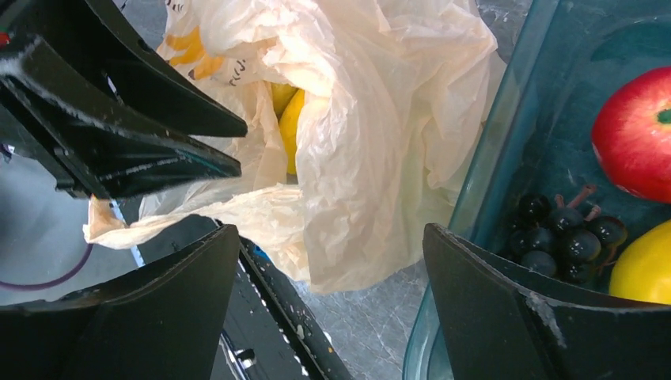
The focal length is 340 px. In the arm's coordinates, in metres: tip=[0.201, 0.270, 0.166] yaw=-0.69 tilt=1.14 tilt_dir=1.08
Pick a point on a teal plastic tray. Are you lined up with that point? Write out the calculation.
Teal plastic tray: pixel (474, 181)
Spot straight below the gripper: (353, 235)
Offset right in the image ≈ 0.058 m
Offset up in the image ≈ 0.032 m
Image right, in the arm's axes = (cos(yaw), sin(yaw)) = (cos(-0.69), sin(-0.69)) = (0.771, -0.637)
Image up, in the arm's axes = (-sin(yaw), cos(yaw)) = (0.637, 0.771)
Move = offset right · image right + offset up · image up = 0.058 · (0.771, -0.637) + 0.032 · (0.637, 0.771) = (0.065, -0.012) m
New position = tip + move = (0.201, 0.270) + (0.065, -0.012) = (0.266, 0.258) m
Length of the move = √(0.065² + (-0.012)²) = 0.066 m
Lined up (within 0.02 m)? 0.066 ≥ 0.02, so no
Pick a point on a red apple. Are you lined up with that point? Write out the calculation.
Red apple: pixel (633, 134)
Spot straight below the gripper: (353, 235)
Offset right in the image ≈ 0.138 m
Offset up in the image ≈ 0.051 m
Image right, in the arm's axes = (cos(yaw), sin(yaw)) = (cos(-0.69), sin(-0.69)) = (0.771, -0.637)
Image up, in the arm's axes = (-sin(yaw), cos(yaw)) = (0.637, 0.771)
Move = offset right · image right + offset up · image up = 0.138 · (0.771, -0.637) + 0.051 · (0.637, 0.771) = (0.139, -0.049) m
New position = tip + move = (0.201, 0.270) + (0.139, -0.049) = (0.340, 0.221) m
Length of the move = √(0.139² + (-0.049)²) = 0.147 m
Lined up (within 0.02 m)? 0.147 ≥ 0.02, so no
